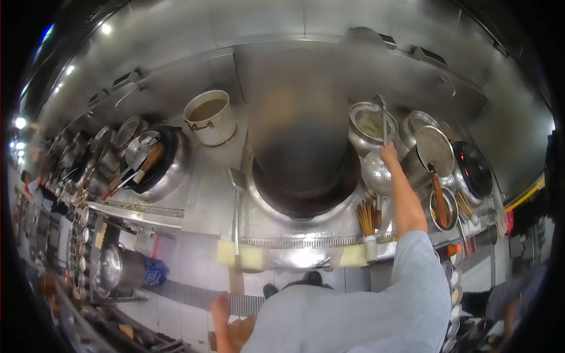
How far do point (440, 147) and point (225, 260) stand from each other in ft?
4.327

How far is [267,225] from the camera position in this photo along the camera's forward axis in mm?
854

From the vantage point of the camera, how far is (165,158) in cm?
94.5

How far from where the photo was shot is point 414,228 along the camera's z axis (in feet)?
1.184

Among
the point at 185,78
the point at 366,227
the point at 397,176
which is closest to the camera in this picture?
the point at 397,176

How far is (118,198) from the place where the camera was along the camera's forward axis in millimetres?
1018

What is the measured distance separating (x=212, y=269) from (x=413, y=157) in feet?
6.097

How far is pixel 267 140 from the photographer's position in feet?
3.310

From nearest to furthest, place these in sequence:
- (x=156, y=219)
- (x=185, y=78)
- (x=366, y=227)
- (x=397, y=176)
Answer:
1. (x=397, y=176)
2. (x=366, y=227)
3. (x=156, y=219)
4. (x=185, y=78)

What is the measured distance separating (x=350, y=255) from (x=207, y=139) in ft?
3.197

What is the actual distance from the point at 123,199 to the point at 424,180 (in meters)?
2.227

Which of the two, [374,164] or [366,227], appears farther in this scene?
[374,164]

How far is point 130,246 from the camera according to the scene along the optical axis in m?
1.403

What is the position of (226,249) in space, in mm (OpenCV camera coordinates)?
(-263, 328, 738)

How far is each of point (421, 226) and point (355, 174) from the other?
37.0cm

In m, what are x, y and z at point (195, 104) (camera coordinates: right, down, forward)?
(-0.553, -0.447, 0.952)

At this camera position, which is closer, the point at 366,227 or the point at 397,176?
the point at 397,176

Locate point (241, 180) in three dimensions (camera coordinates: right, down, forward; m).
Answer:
(-0.226, 0.018, 0.919)

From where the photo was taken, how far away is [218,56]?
886mm

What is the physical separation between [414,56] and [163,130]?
186.7 centimetres

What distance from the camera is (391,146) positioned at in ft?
1.951

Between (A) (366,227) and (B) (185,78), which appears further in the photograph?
(B) (185,78)

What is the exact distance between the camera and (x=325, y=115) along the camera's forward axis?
3.322 feet
